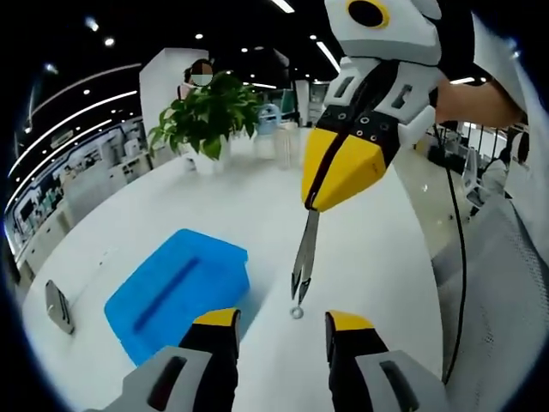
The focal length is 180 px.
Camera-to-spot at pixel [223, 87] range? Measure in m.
0.419
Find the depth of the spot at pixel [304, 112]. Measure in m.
4.909
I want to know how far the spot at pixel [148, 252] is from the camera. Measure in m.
0.268
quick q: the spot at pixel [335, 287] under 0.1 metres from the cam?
no
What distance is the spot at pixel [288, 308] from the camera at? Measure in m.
0.190
